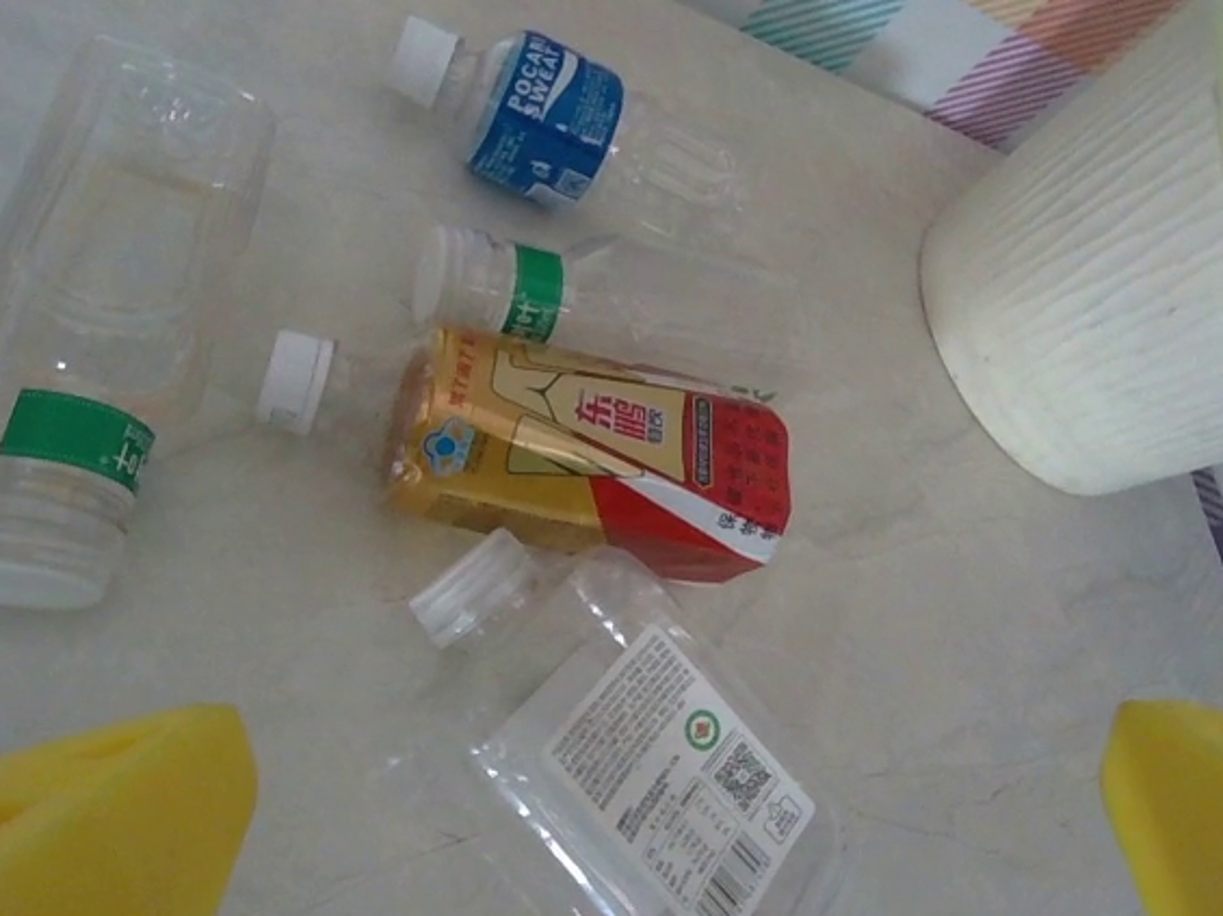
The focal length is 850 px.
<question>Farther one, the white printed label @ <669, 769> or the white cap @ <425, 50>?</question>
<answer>the white cap</answer>
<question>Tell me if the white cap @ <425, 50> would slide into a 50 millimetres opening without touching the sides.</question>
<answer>yes</answer>
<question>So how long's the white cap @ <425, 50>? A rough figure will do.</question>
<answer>approx. 30 millimetres</answer>
